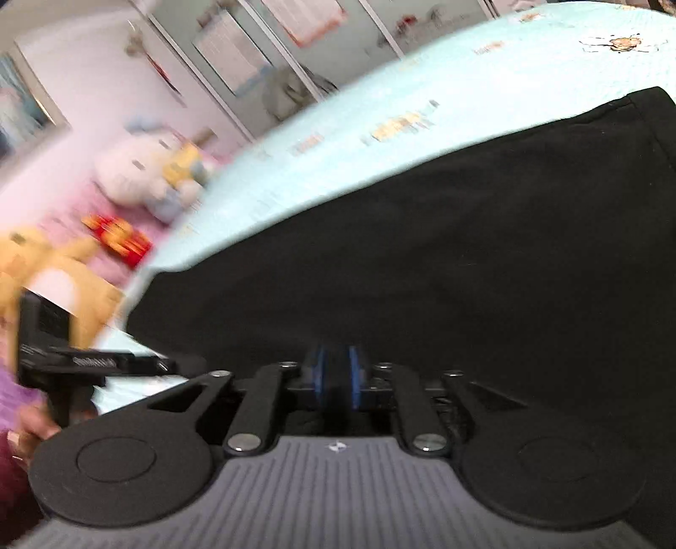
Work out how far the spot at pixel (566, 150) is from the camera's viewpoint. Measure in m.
~0.186 m.
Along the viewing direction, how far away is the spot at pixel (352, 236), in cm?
~28.2 cm.
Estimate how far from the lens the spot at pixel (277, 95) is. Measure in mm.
~2120 mm.
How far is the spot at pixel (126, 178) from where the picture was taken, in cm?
~114.4 cm.
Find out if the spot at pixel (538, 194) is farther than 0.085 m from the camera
Yes.
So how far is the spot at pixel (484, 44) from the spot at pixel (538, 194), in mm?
~677 mm.
